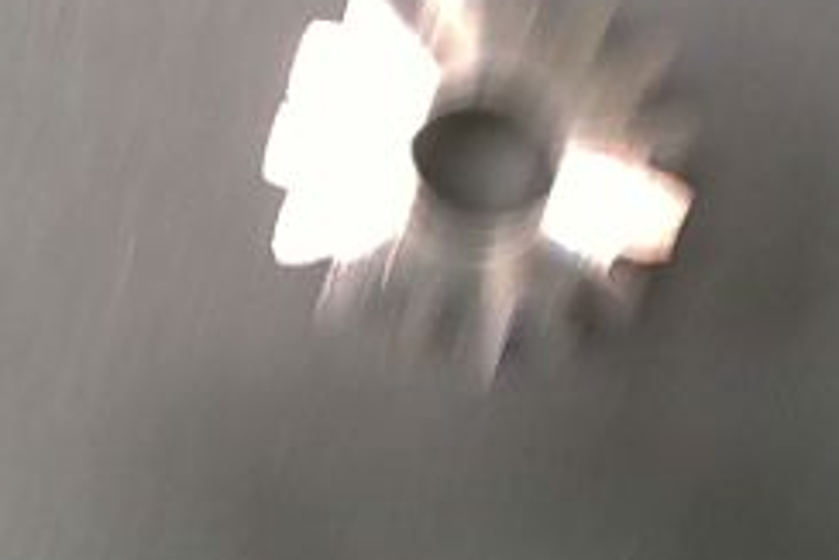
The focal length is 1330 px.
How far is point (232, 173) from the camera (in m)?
0.153
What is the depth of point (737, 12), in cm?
15.8
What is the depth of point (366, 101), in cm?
14.5
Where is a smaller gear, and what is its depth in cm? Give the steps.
Location: (476, 146)
Opposite edges: (289, 83), (678, 230)
Span in pixels = sqrt((678 - 289)^2 + (230 - 83)^2) = 416 px
Actual span ≈ 4.8 cm
Depth = focal length * actual span / span in pixels = 1330 * 4.8 / 416 = 15.3 cm
